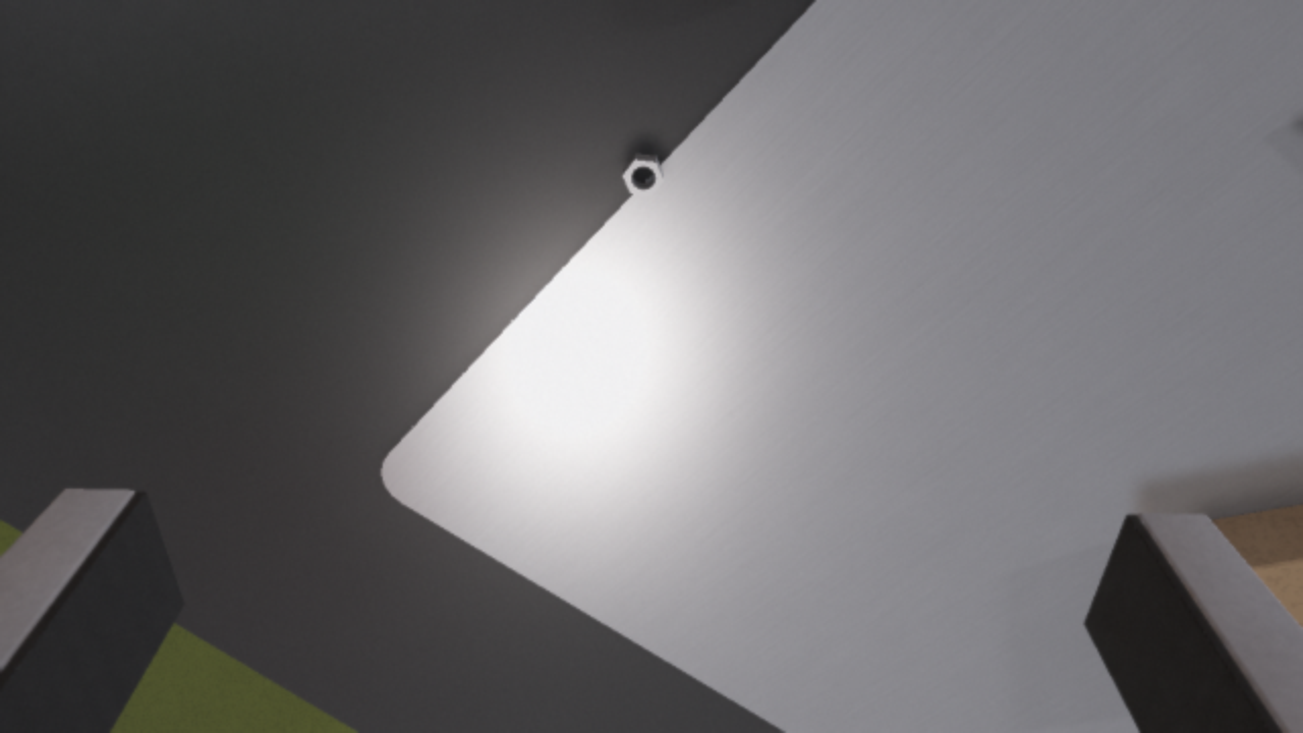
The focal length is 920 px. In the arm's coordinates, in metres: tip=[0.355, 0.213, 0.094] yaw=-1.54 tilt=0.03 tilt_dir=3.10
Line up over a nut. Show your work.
Nut: at (648, 186)
Where the gripper would land: (651, 49)
Error right in the picture ≈ 0.001 m
Error up in the picture ≈ -0.035 m
Picture right, in the arm's axes = (cos(yaw), sin(yaw)) = (cos(-1.54), sin(-1.54)) = (0.031, -1.000)
Picture up, in the arm's axes = (-sin(yaw), cos(yaw)) = (1.000, 0.031)
Move = error right × picture right + error up × picture up = 0.001 × (0.031, -1.000) + (-0.035) × (1.000, 0.031) = (-0.035, -0.002) m
New position = tip + move = (0.355, 0.213) + (-0.035, -0.002) = (0.320, 0.211) m
Distance to move = √((-0.035)² + (-0.002)²) = 0.035 m
Lined up before moving (within 0.02 m)? 0.035 ≥ 0.02, so no
